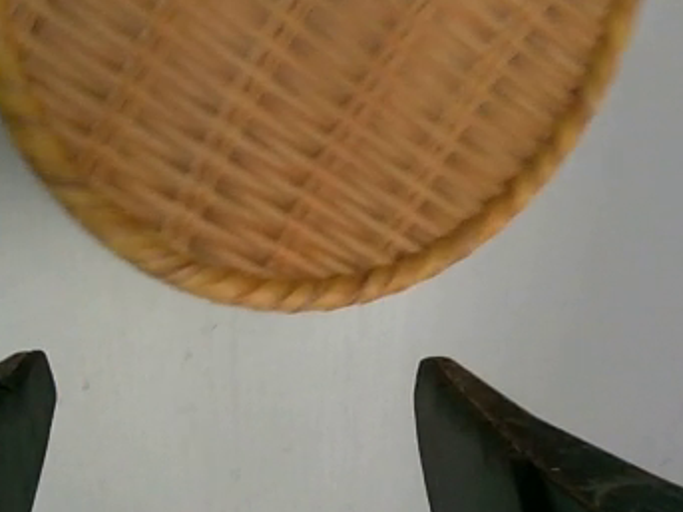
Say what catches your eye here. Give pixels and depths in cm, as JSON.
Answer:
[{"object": "plate", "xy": [303, 14], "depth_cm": 20.1}]

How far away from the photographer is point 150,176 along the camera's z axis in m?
0.19

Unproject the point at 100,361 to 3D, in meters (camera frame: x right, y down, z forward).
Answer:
(-0.069, 0.030, 0.216)

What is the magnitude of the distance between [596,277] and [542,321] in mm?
27

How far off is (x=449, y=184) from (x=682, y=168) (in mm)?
121

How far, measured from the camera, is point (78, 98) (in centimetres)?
17.3

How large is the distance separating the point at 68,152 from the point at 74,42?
0.080 feet

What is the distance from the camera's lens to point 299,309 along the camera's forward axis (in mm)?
217

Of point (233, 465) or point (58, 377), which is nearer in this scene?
point (58, 377)

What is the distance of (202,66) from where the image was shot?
0.19m

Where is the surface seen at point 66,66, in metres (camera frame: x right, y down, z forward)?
(-0.061, -0.042, 0.170)

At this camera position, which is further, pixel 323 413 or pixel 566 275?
pixel 566 275

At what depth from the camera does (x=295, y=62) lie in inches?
8.04

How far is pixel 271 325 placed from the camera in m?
0.24

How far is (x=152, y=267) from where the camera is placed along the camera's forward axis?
191 millimetres

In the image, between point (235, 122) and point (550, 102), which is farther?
point (550, 102)

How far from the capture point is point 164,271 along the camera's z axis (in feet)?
0.63

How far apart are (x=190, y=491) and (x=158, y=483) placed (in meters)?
0.01
